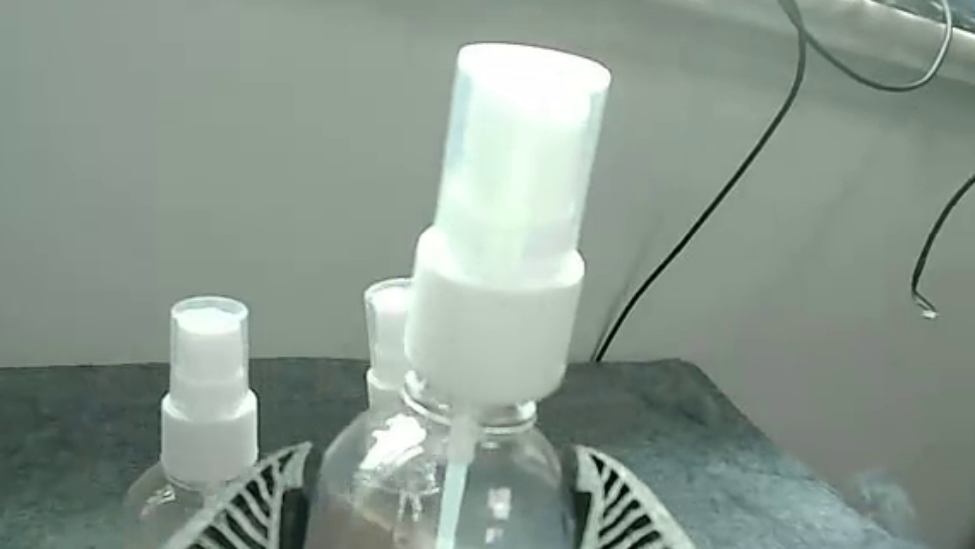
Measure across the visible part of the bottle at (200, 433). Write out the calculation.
Physical size ≈ 2.3 cm
Opposite edges: (161, 424), (258, 448)
Apparent size = √((258 - 161)² + (448 - 424)²) = 100 px
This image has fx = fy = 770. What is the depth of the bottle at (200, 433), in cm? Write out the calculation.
Distance = focal length · physical size / apparent size = 770 · 2.3 / 100 = 17.7 cm
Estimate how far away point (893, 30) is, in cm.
46.9
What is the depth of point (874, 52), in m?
0.48
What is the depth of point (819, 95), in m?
0.49
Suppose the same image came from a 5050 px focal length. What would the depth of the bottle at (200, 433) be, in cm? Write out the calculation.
Distance = focal length · physical size / apparent size = 5050 · 2.3 / 100 = 116.2 cm
